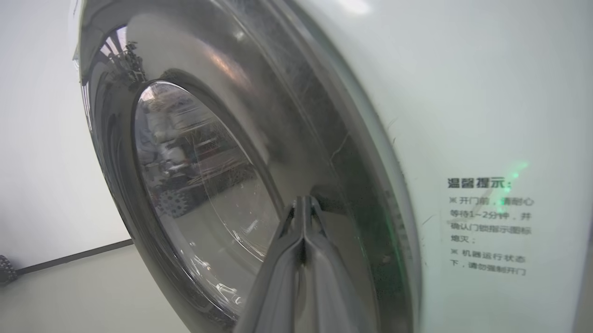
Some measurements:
**Question:** Measure the spot at (81, 213) to the spot at (130, 302), straight line. (in inches) Round it. Return JSON.
**Answer:** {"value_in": 23}

**Question:** Measure the spot at (93, 184) to the spot at (63, 300), straight line. (in inches) Round it. Return JSON.
**Answer:** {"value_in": 20}

**Question:** Measure the spot at (107, 208) to the spot at (89, 237), straight line. (in inches) Round it. Return JSON.
**Answer:** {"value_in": 7}

**Question:** Looking at this photo, what's the depth of the spot at (107, 208)? (in inches) Round it. Return JSON.
**Answer:** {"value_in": 44}

**Question:** How far back from the spot at (130, 302) is the spot at (89, 237) along the optical axis? (in inches) Round it. Return JSON.
**Answer:** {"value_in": 11}

